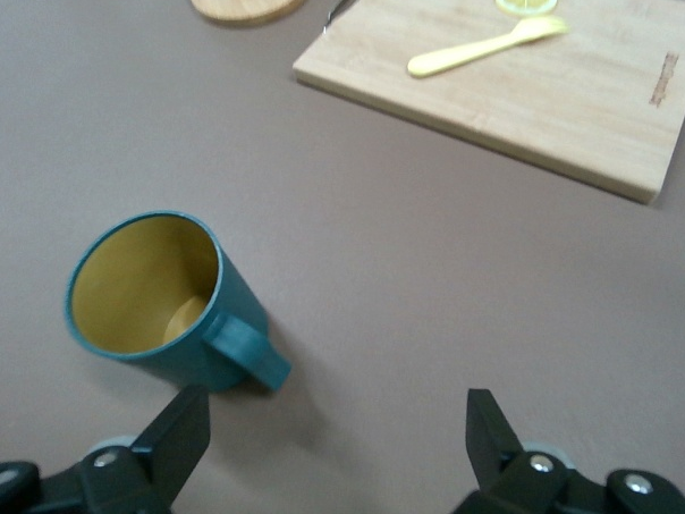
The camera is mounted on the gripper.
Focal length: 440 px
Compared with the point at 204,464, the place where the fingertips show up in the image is higher.
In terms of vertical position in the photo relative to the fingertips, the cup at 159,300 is further up.
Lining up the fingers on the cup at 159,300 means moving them 12.7 centimetres left and 1.6 centimetres up.
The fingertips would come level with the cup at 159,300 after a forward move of 12.7 centimetres.
